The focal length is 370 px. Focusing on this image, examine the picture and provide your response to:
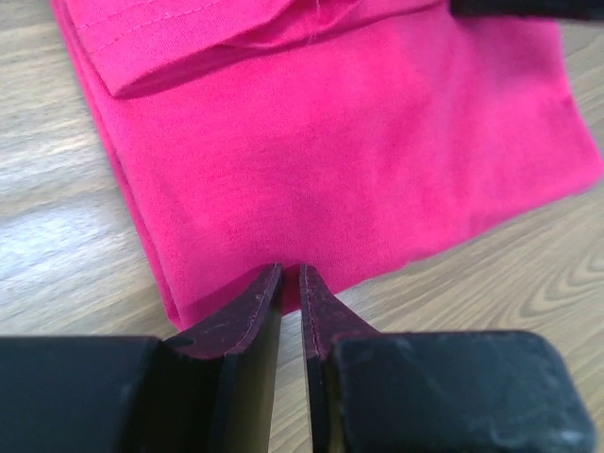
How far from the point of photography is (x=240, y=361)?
6.4 centimetres

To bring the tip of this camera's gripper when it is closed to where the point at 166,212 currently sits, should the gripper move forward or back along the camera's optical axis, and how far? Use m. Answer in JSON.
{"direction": "back", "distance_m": 0.018}

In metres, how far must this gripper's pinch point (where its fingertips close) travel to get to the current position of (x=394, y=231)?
0.05

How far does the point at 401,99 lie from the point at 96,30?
11.9 cm

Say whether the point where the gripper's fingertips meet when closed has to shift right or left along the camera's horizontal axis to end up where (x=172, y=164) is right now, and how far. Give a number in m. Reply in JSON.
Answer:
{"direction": "left", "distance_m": 0.042}

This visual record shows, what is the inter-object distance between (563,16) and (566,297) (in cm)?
16.4

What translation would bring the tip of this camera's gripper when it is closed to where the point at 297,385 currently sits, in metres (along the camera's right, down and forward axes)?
(0.003, 0.051, 0.012)

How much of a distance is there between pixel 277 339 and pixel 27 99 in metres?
0.12

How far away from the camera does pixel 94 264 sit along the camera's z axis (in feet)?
0.43

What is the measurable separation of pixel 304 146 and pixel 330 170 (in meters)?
0.01

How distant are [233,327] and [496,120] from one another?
0.554 ft

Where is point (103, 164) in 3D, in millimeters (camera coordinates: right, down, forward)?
(-71, -24, 129)

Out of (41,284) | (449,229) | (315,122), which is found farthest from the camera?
(449,229)

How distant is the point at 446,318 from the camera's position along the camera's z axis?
0.619 ft

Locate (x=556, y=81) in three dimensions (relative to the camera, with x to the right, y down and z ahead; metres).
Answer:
(0.134, -0.080, 0.194)

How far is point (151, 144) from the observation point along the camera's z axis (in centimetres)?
13.0

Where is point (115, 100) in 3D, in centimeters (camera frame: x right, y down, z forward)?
(-6.4, -4.5, 12.5)

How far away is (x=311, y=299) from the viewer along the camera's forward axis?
0.341ft

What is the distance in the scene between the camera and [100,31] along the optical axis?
11.7 cm

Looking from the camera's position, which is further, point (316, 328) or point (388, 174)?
point (388, 174)

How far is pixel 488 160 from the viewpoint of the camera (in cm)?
18.1

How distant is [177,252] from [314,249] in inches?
2.09

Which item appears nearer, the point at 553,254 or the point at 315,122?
the point at 315,122

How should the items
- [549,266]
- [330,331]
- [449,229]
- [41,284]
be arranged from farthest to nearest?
1. [549,266]
2. [449,229]
3. [41,284]
4. [330,331]

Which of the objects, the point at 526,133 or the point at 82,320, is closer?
the point at 82,320

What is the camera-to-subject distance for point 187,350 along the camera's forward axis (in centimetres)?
6.8

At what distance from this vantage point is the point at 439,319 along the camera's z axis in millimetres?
187
